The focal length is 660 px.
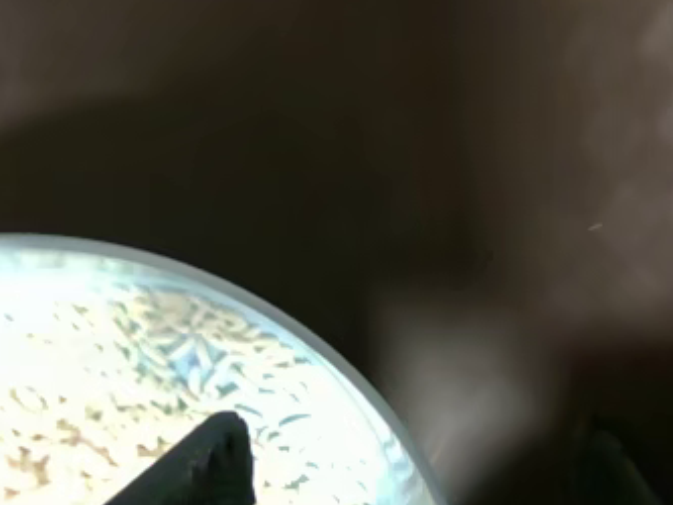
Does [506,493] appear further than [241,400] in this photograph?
Yes

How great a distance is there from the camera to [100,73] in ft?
0.433

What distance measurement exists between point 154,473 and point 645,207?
109mm

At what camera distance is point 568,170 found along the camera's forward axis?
0.133 meters

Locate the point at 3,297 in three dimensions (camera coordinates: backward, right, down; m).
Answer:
(-0.112, -0.053, 0.007)

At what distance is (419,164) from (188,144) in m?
0.046

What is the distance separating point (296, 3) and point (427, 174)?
0.043 m

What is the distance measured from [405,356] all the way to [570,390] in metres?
0.037

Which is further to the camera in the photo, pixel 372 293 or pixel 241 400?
pixel 372 293

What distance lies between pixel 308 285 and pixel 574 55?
2.89 inches

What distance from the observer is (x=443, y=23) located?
13.1cm

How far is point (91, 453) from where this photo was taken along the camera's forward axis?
0.122 metres

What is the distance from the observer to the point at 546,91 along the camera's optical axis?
132 mm

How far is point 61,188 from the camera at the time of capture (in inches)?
5.28

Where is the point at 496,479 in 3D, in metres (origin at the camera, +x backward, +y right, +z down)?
(-0.140, 0.034, 0.048)

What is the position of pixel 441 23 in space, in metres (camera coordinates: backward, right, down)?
(-0.131, 0.022, -0.047)

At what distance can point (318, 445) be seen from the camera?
117 mm

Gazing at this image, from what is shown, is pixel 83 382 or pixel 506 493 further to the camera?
pixel 506 493

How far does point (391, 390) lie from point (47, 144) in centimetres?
8.4

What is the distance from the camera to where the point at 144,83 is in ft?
0.434

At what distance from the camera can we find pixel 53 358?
118 millimetres
